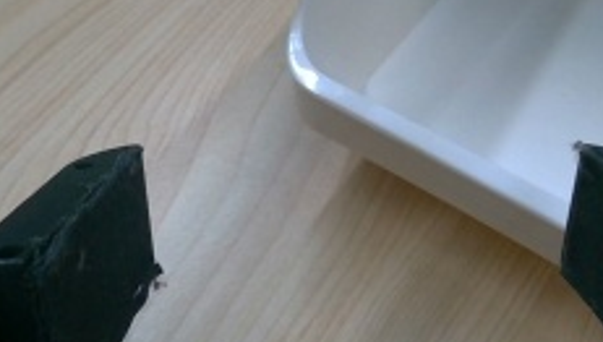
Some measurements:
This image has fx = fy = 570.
- What distance is the spot at pixel 450,236 from the camera at? Roughly is fine.
- 194 mm
- If I'm looking through this camera, how far away is the spot at pixel 447,322? Roughly is fine.
- 176 mm
- Which is farther out, the spot at pixel 361,207 or the spot at pixel 518,191?
- the spot at pixel 361,207
